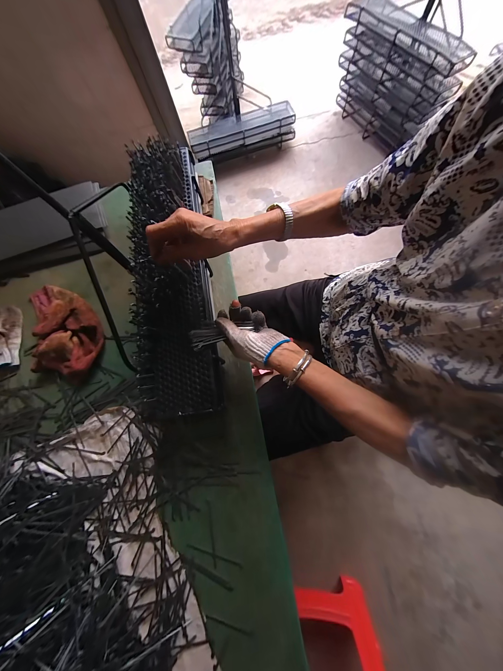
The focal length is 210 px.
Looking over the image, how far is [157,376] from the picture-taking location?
1.280ft

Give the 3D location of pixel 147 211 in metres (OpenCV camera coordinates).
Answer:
(-0.207, -0.246, 0.420)

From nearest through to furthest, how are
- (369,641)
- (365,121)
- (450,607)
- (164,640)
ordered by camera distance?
(164,640) < (369,641) < (450,607) < (365,121)

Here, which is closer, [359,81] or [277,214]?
[277,214]

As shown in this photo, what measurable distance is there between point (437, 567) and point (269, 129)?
226.9 centimetres

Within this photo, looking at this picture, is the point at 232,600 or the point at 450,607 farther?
the point at 450,607

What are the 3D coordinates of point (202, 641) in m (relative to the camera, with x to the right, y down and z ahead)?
(-0.083, 0.514, 0.356)

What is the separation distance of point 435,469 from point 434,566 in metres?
1.068

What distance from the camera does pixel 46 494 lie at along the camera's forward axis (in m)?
0.422

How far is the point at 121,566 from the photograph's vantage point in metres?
0.393

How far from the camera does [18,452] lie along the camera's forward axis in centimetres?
46.0

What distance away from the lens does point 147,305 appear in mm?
392

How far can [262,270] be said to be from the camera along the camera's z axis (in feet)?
3.836

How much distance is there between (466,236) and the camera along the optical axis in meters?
0.187

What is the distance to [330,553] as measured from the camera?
79.8 centimetres

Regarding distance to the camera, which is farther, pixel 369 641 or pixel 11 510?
pixel 369 641

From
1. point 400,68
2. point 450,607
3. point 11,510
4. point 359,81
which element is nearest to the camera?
point 11,510

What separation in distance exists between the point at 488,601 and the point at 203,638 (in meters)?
1.183

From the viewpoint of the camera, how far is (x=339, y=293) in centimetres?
46.8

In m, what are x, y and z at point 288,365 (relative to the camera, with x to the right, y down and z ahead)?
(0.054, 0.044, 0.313)

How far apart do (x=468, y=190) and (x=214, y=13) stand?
181.2 cm

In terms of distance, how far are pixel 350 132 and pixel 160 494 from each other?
2.045 metres

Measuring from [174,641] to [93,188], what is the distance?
39.57 inches
